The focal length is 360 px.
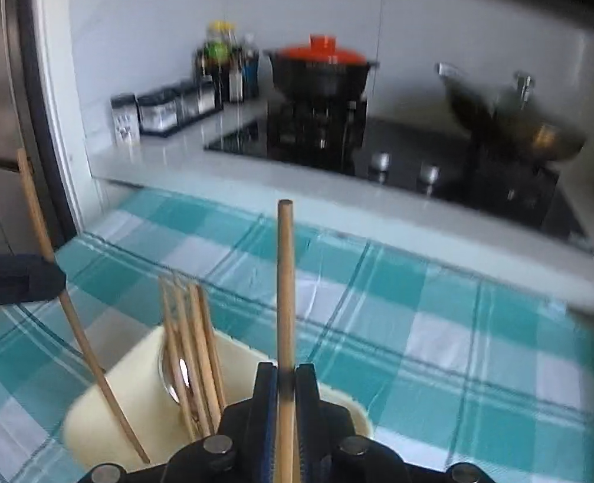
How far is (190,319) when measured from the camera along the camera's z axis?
236 millimetres

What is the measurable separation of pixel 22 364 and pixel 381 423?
408 mm

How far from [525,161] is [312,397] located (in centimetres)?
66.5

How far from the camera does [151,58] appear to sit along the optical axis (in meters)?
0.759

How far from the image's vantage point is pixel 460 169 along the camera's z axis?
68.4cm

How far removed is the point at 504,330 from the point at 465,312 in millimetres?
61

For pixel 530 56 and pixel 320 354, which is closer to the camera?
pixel 320 354

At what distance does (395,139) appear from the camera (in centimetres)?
79.1

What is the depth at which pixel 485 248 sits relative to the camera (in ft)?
1.522

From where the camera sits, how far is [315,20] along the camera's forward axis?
2.947 feet

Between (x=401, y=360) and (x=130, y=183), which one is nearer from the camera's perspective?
(x=401, y=360)

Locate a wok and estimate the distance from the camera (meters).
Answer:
[526,128], 0.508 meters

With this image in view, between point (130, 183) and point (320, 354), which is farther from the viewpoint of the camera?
point (130, 183)

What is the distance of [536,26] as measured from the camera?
667 millimetres

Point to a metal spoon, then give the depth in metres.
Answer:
(185, 372), 0.227 metres

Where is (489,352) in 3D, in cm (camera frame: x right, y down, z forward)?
(23.4, 12.8, 37.8)

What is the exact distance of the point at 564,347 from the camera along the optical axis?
378 millimetres

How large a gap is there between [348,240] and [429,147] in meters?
0.388

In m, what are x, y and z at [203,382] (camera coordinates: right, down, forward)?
(-0.060, 0.090, 0.215)
